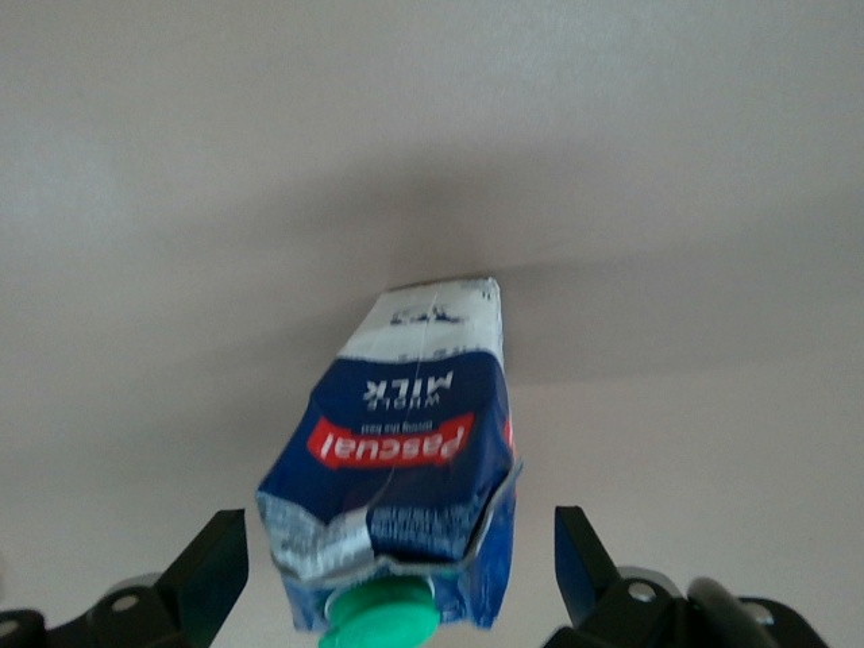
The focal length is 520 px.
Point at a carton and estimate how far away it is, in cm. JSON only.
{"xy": [405, 446], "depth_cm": 16.6}
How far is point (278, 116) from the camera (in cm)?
29.3
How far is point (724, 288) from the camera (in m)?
0.31
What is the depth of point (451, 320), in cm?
24.9
